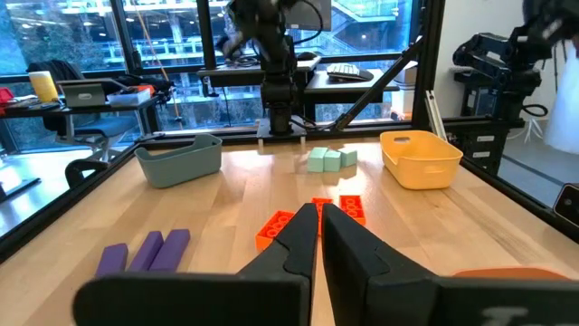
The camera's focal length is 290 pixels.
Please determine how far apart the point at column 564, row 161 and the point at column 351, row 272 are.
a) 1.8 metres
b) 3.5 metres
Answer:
b) 3.5 metres
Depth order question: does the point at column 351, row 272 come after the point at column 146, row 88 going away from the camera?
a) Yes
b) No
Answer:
b) No
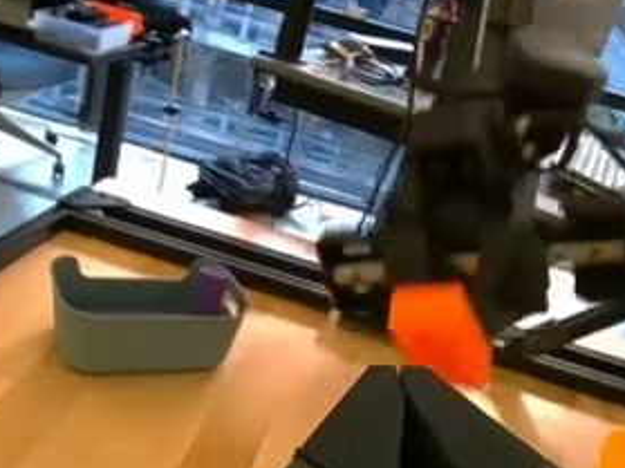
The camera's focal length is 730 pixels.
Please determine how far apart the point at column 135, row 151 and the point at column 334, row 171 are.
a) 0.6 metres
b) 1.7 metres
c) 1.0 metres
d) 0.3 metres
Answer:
c) 1.0 metres
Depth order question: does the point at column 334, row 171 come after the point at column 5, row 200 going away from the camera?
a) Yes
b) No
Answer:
a) Yes
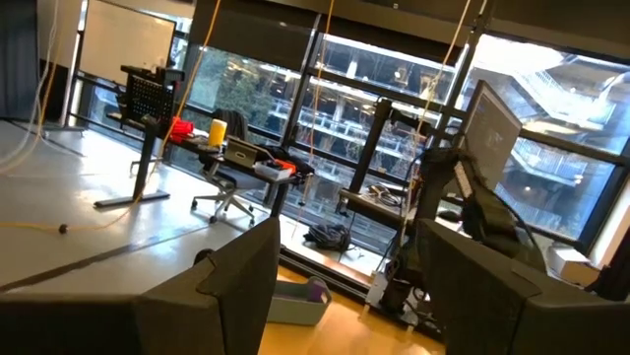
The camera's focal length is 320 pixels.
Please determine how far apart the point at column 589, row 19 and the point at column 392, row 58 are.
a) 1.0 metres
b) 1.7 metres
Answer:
b) 1.7 metres
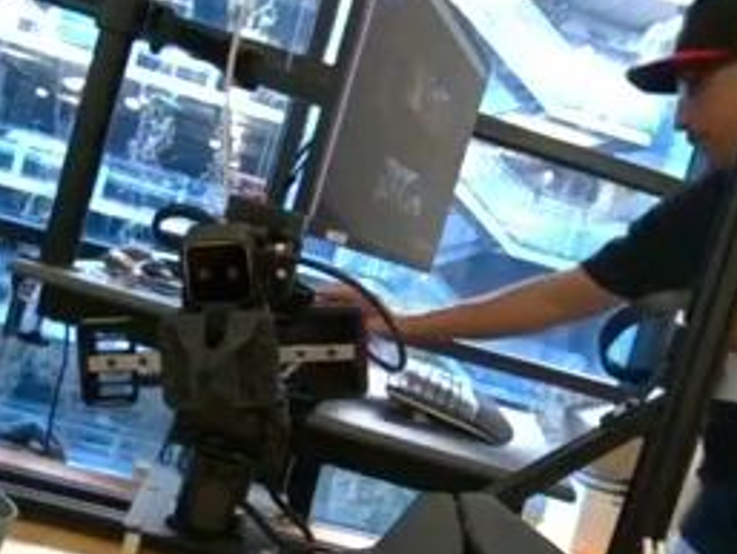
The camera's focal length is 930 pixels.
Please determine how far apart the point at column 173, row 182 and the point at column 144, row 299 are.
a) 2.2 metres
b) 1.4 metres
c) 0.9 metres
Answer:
a) 2.2 metres
